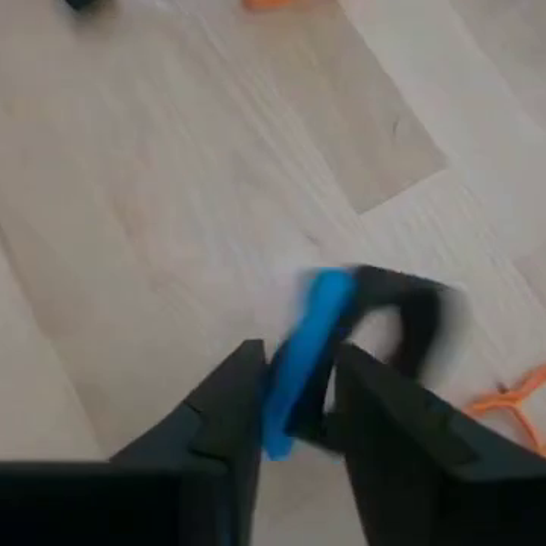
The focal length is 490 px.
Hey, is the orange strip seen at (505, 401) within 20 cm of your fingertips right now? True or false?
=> True
